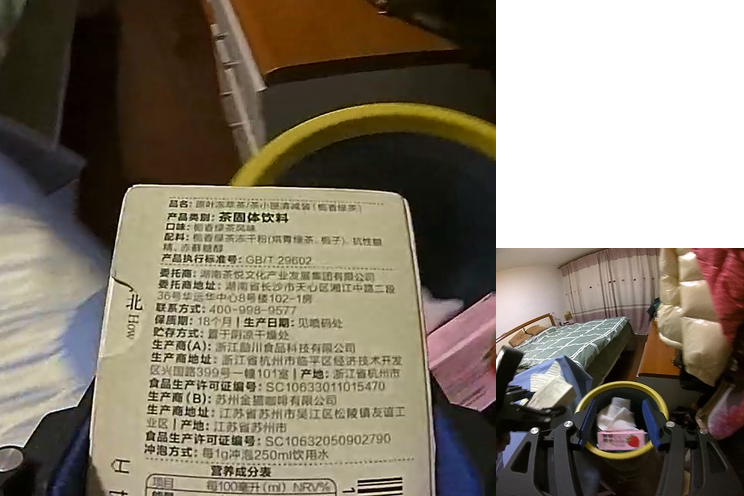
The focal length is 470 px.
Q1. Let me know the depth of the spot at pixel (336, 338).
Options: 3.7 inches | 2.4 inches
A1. 3.7 inches

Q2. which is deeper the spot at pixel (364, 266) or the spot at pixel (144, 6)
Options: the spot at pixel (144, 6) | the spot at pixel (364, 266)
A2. the spot at pixel (144, 6)

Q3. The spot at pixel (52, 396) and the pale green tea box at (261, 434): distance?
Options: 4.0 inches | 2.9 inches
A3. 4.0 inches

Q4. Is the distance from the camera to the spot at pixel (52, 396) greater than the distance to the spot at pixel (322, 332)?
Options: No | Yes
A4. Yes

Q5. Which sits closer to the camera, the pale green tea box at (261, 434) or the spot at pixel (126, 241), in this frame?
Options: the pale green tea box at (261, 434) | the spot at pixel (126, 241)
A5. the pale green tea box at (261, 434)

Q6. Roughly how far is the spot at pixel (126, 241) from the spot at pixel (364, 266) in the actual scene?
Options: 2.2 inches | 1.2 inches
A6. 2.2 inches

